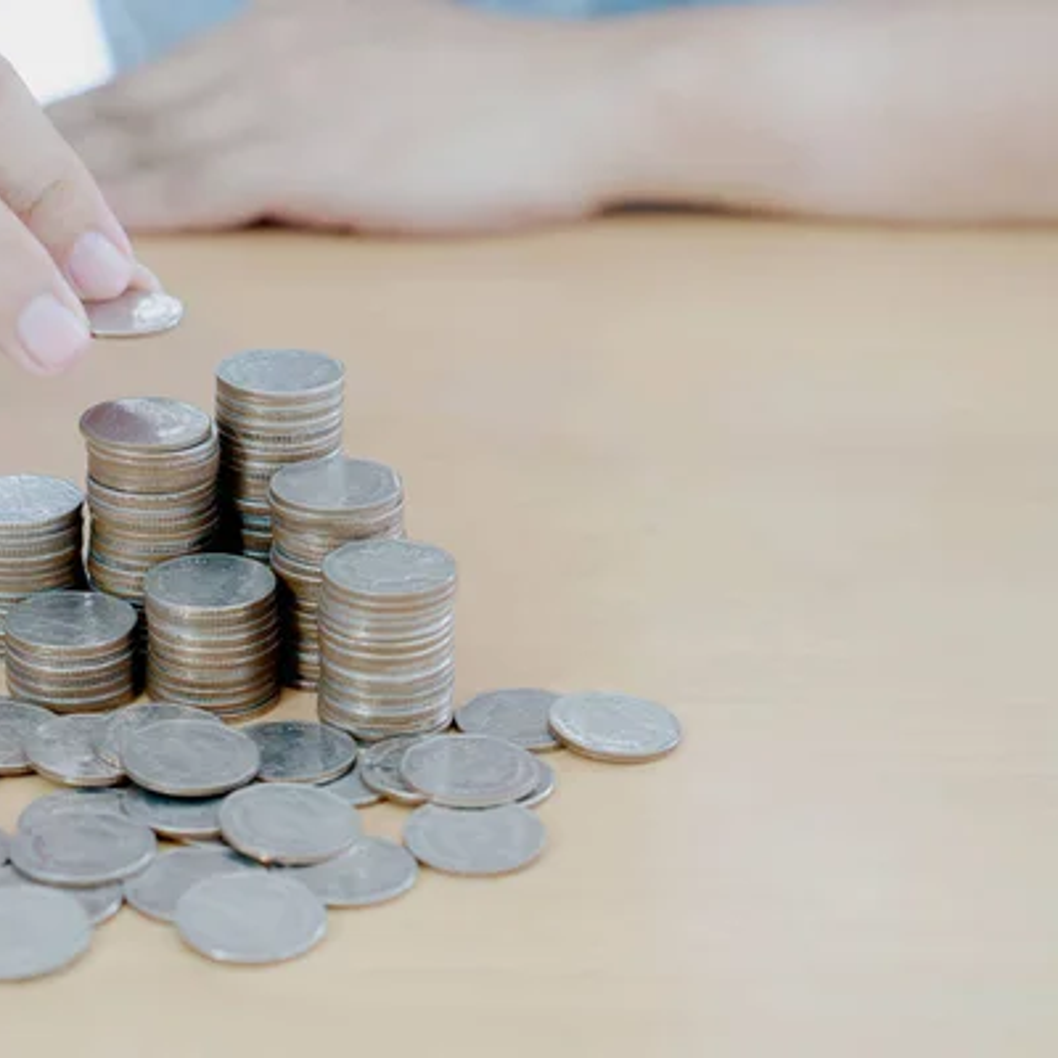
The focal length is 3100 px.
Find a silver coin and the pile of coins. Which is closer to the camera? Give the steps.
Silver coin: at (249, 919), depth ≈ 49.3 cm
Pile of coins: at (316, 535), depth ≈ 56.3 cm
Comparison: 49.3 < 56.3
Closer: silver coin
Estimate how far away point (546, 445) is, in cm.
67.3
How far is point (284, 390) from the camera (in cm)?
57.7
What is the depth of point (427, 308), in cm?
75.9
